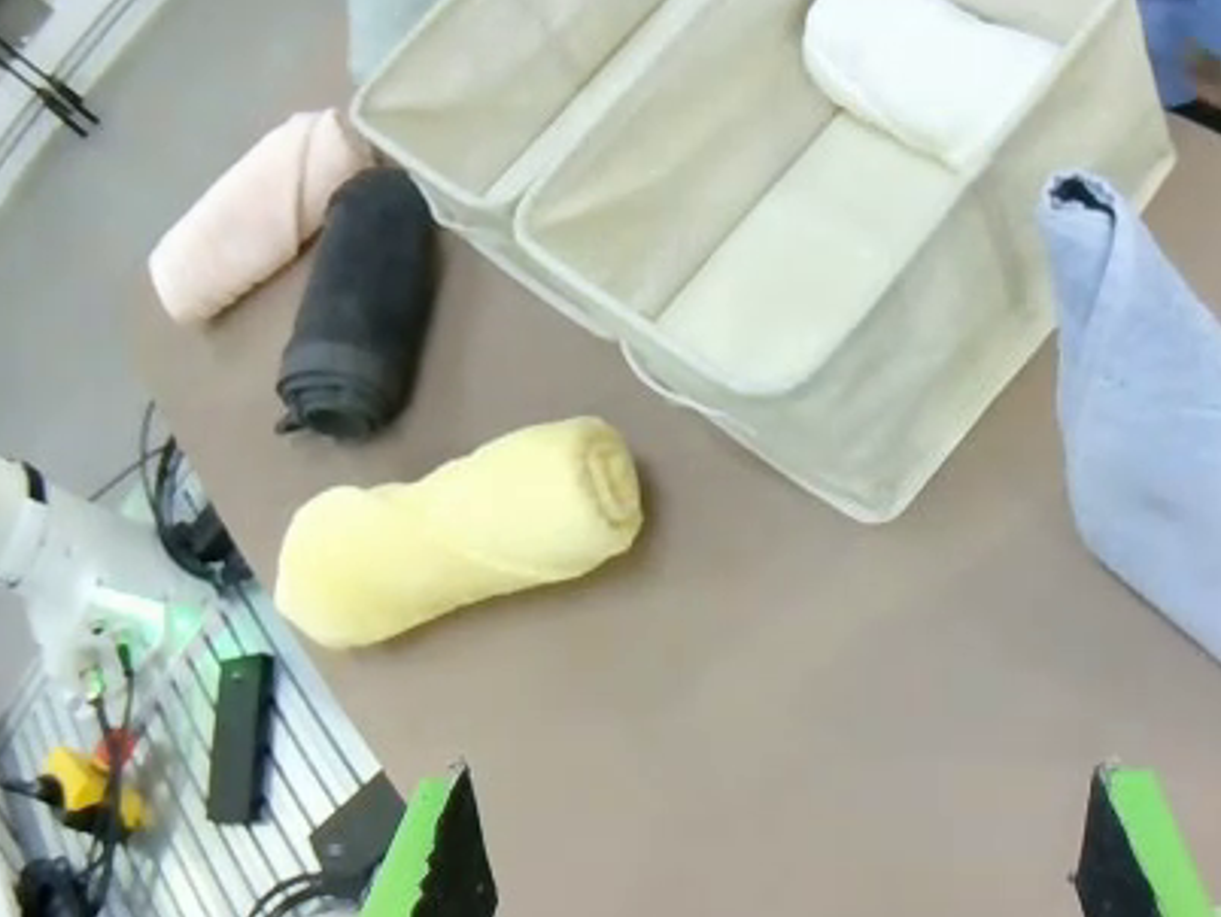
between the pink roll @ (262,207) and the yellow roll @ (533,511) which is further from camera
a) the yellow roll
b) the pink roll

b) the pink roll

What would you say the width of the yellow roll @ (533,511) is?
a) 4.0 cm
b) 7.7 cm

b) 7.7 cm

How distant is the yellow roll @ (533,511) from the pink roll @ (262,207)?
a) 45.4 cm
b) 25.3 cm

a) 45.4 cm

